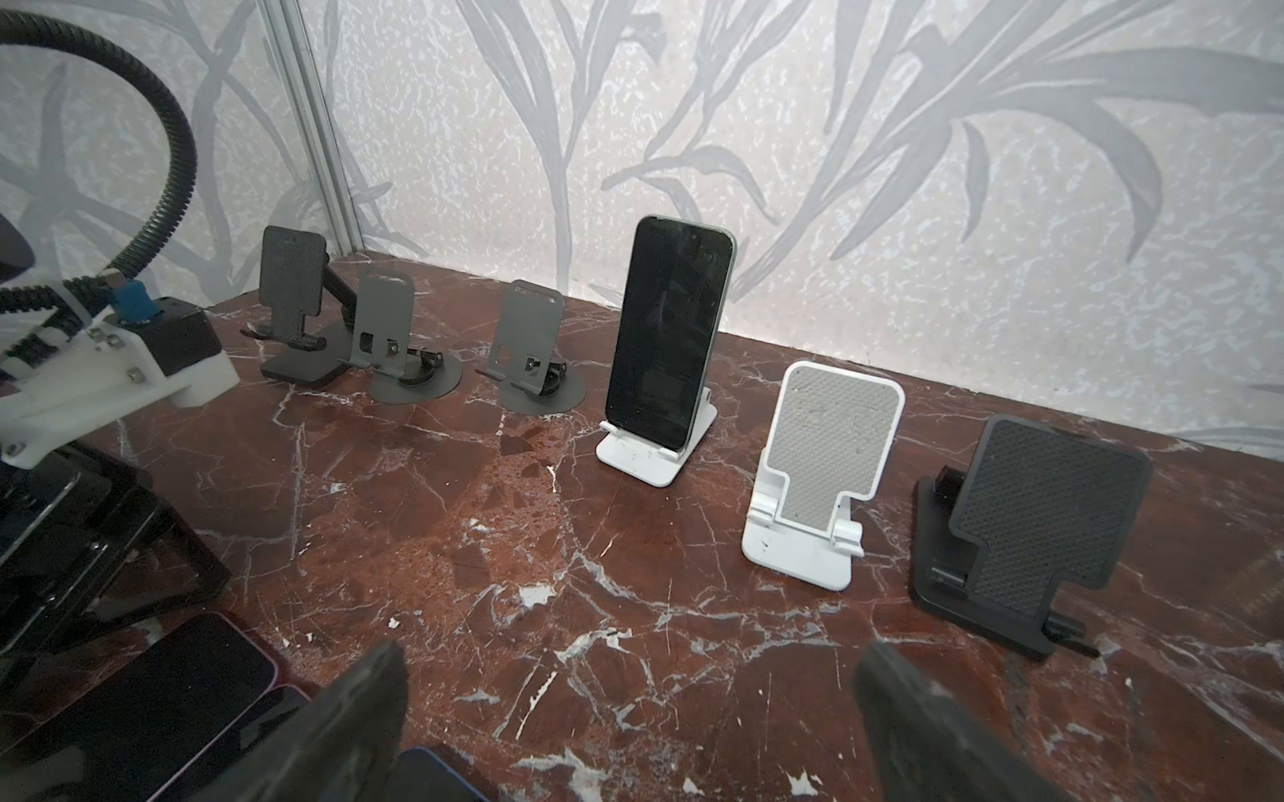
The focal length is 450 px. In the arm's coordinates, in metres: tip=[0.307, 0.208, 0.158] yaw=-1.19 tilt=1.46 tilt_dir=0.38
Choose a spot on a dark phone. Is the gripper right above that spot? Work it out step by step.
Dark phone: at (667, 334)
Where the gripper would land: below the image
Gap right in the image ~ 0.024 m
Gap up in the image ~ 0.236 m
Image right, in the arm's axes = (cos(yaw), sin(yaw)) = (cos(-1.19), sin(-1.19)) = (0.372, -0.928)
Image up, in the arm's axes = (-sin(yaw), cos(yaw)) = (0.928, 0.372)
Move = gap right * image right + gap up * image up = 0.024 * (0.372, -0.928) + 0.236 * (0.928, 0.372) = (0.228, 0.066) m
Target = tip + move = (0.307, 0.208) + (0.228, 0.066) = (0.535, 0.274) m
Length of the move = sqrt(0.228**2 + 0.066**2) = 0.237 m
Lined up (within 0.02 m)? 0.237 >= 0.02, so no
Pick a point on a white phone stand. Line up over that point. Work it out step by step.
White phone stand: at (657, 462)
Where the gripper would land: below the image
Gap right in the image ~ 0.021 m
Gap up in the image ~ 0.216 m
Image right, in the arm's axes = (cos(yaw), sin(yaw)) = (cos(-1.19), sin(-1.19)) = (0.372, -0.928)
Image up, in the arm's axes = (-sin(yaw), cos(yaw)) = (0.928, 0.372)
Move = gap right * image right + gap up * image up = 0.021 * (0.372, -0.928) + 0.216 * (0.928, 0.372) = (0.208, 0.061) m
Target = tip + move = (0.307, 0.208) + (0.208, 0.061) = (0.515, 0.269) m
Length of the move = sqrt(0.208**2 + 0.061**2) = 0.217 m
Lined up already (within 0.02 m)? 0.217 >= 0.02, so no
